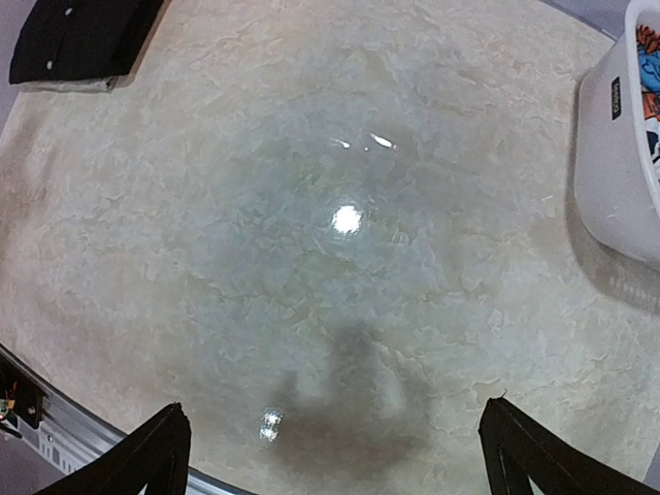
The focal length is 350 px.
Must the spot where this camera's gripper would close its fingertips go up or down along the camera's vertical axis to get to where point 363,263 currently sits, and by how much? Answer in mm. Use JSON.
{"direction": "up", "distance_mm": 36}

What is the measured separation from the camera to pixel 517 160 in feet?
1.090

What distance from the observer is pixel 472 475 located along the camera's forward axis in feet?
1.008

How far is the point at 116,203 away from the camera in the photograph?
0.351 metres

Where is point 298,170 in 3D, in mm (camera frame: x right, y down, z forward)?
(-33, -75, 342)

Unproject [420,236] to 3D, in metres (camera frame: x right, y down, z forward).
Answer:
(0.085, -0.009, 0.331)

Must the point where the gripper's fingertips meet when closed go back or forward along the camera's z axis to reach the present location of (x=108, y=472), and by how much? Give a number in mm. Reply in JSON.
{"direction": "back", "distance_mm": 39}

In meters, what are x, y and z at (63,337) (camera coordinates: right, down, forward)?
(-0.336, 0.115, 0.342)

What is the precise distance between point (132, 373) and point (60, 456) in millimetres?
218

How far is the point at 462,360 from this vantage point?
1.048ft

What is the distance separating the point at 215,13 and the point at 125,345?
417mm

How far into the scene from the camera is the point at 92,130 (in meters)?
0.361

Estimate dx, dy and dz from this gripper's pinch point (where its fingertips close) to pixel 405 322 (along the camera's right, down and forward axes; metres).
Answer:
(0.069, 0.020, 0.232)

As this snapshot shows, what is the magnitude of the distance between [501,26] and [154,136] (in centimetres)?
44.2

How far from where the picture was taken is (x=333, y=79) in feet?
1.144

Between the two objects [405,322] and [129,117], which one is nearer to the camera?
[405,322]

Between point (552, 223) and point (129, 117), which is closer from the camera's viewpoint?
point (552, 223)

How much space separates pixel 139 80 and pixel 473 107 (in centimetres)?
39.9

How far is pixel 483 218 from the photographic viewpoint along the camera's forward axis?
1.081 feet

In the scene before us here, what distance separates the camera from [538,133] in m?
0.333

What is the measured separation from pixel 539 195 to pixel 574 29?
273 mm

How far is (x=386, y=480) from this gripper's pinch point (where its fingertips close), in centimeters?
29.8

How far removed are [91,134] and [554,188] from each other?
1.822ft

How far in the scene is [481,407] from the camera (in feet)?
1.030
